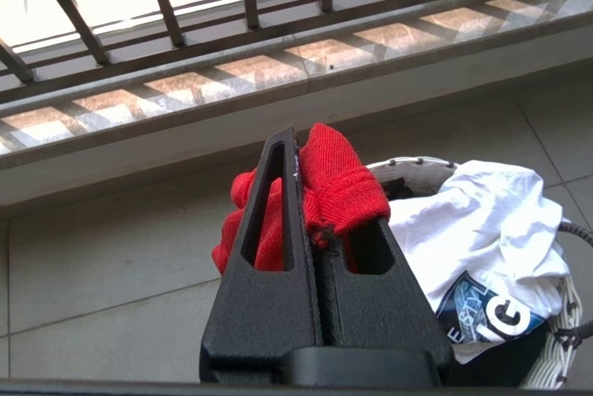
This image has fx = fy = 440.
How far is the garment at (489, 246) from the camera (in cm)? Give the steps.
True size ≈ 19.7 cm
Edges: (453, 174), (531, 329)
Apparent size = sqrt((531 - 453)^2 + (329 - 174)^2) = 174 px
Distance = focal length * true size / apparent size = 440 * 19.7 / 174 = 49.8 cm
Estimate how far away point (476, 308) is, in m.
0.51
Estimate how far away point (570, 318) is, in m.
0.50
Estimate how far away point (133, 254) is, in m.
0.91
